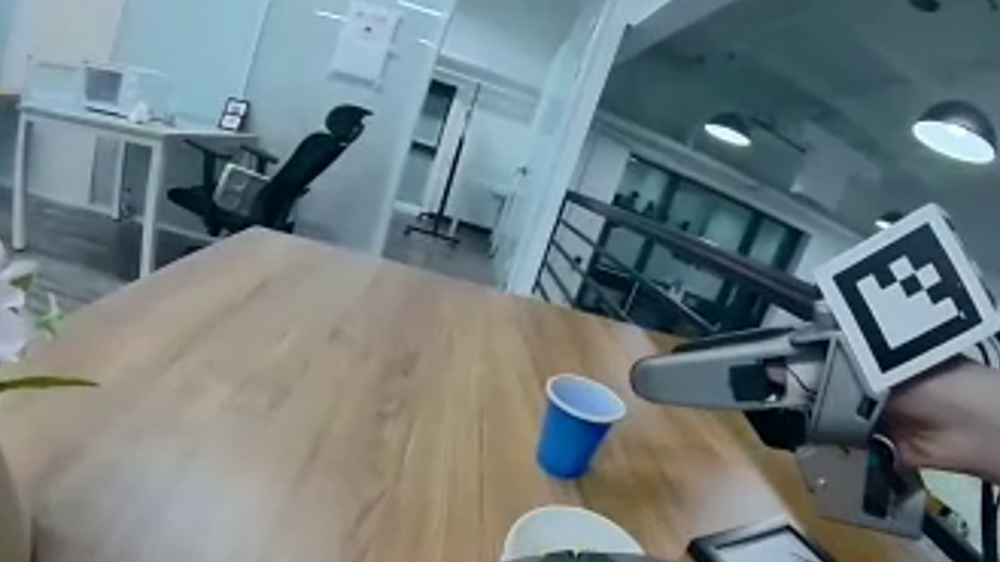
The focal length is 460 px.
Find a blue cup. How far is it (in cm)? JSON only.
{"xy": [569, 445], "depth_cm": 40.2}
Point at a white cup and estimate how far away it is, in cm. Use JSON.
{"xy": [554, 527], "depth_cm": 24.8}
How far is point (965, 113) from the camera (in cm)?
185.6
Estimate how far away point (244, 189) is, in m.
1.916
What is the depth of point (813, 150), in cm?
434.3
